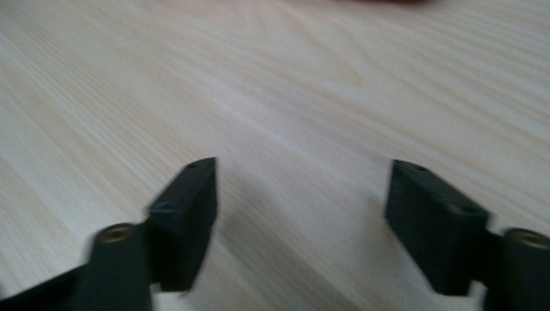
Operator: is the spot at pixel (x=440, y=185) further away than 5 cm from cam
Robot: Yes.
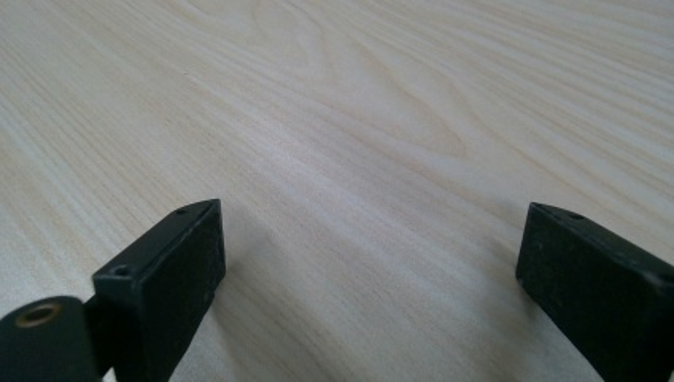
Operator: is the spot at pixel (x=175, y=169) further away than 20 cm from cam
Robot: No.
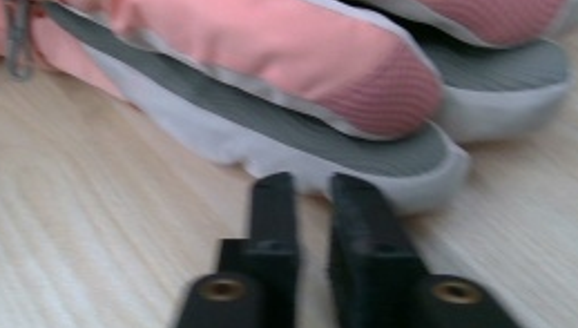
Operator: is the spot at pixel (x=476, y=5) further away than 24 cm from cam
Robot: No.
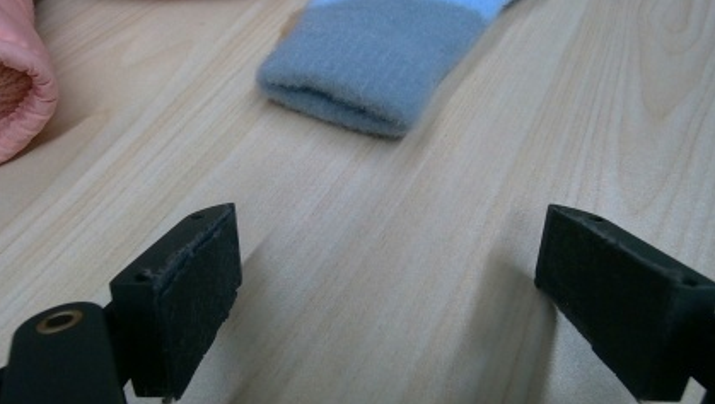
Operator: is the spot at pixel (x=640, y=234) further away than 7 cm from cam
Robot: Yes.
